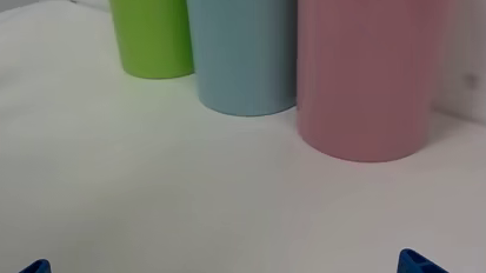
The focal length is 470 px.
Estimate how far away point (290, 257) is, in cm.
39.0
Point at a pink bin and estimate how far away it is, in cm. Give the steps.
Location: (373, 20)
Endpoints: (298, 39), (443, 39)
Span in the image = 443 - 298 = 145 px
Real span ~ 13.9 cm
Depth = focal length * real span / span in the image = 470 * 13.9 / 145 = 45.1 cm
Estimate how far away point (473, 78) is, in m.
0.535
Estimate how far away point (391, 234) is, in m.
0.405
